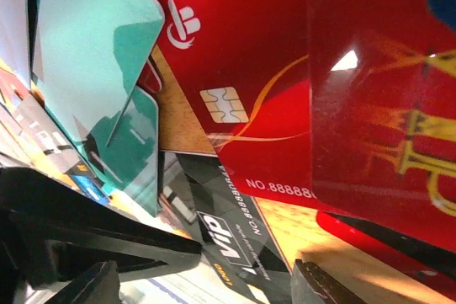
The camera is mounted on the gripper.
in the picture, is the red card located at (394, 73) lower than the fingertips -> No.
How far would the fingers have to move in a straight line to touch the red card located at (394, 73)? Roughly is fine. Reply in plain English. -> The red card located at (394, 73) lies roughly 73 mm from the fingertips.
